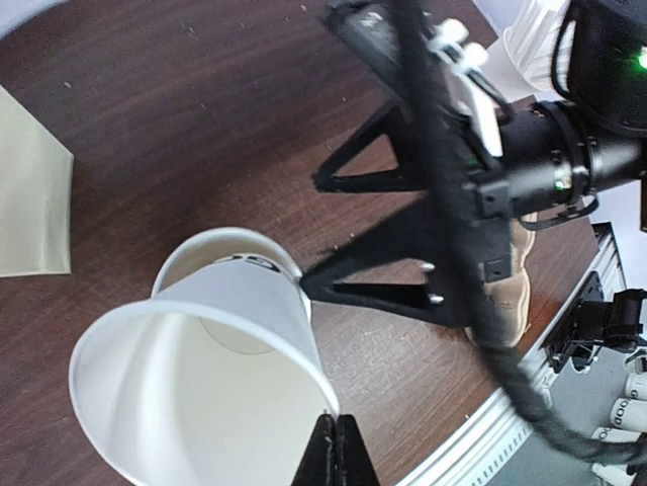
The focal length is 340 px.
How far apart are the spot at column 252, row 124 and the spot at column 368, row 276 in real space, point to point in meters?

0.191 m

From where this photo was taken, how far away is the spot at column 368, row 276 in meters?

0.340 m

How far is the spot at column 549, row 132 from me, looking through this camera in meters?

0.134 m

